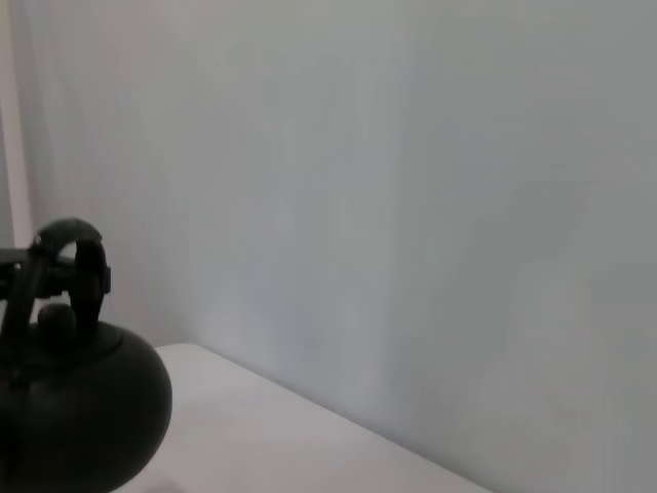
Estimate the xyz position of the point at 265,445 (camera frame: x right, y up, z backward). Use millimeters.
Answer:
(-66, -185, -586)

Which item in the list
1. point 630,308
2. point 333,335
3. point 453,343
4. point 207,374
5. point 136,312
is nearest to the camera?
point 630,308

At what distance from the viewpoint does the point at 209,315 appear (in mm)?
811

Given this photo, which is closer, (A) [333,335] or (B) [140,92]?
(A) [333,335]

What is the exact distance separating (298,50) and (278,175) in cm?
12.9

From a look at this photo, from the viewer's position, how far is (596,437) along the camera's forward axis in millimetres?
447

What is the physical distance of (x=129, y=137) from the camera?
897mm

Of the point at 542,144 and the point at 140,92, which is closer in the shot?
the point at 542,144

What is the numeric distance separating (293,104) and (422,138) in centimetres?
16.8

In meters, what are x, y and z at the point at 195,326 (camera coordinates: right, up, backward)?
(-0.189, -0.105, -0.842)

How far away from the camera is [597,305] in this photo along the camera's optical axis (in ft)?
1.424

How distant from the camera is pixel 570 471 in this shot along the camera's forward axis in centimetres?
46.6

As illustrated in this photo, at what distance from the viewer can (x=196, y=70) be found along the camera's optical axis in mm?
747

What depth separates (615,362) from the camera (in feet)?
1.413

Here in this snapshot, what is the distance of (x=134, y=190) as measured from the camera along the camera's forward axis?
91.1 centimetres

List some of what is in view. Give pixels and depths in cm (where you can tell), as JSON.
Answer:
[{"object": "teapot", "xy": [82, 416]}, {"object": "plain pale wall", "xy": [412, 205], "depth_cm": 53.9}]

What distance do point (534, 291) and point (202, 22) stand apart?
49.3 cm

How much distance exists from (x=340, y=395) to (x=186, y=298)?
0.999 feet
